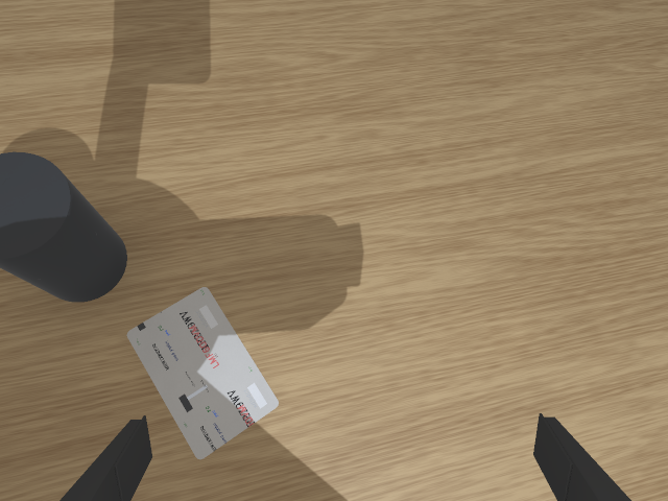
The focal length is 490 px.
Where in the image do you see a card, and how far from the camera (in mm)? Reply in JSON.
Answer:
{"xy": [203, 372], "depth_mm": 286}

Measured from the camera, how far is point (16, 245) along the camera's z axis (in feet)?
0.69

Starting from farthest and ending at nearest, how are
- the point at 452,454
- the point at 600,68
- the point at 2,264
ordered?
the point at 600,68 → the point at 452,454 → the point at 2,264

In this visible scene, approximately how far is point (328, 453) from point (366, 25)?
31.1cm

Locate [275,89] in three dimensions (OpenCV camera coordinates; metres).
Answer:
(-0.043, -0.117, 0.353)

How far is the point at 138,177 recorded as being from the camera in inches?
12.60

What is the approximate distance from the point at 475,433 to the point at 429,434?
0.094 ft

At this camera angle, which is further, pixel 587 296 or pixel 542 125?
pixel 542 125

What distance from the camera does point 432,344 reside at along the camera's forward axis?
12.12 inches

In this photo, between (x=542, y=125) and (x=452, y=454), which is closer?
(x=452, y=454)

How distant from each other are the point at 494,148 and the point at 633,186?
0.11 metres

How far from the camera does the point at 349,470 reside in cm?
28.0

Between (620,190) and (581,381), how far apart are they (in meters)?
0.15

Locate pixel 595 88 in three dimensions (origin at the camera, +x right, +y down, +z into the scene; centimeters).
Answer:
(20.8, -12.9, 38.7)

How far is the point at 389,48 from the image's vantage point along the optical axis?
0.38m

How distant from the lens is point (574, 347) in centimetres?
31.8

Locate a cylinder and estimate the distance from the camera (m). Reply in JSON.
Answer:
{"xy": [54, 232], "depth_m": 0.213}

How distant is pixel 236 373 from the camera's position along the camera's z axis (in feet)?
0.95

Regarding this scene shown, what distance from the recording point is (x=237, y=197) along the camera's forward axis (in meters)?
0.32
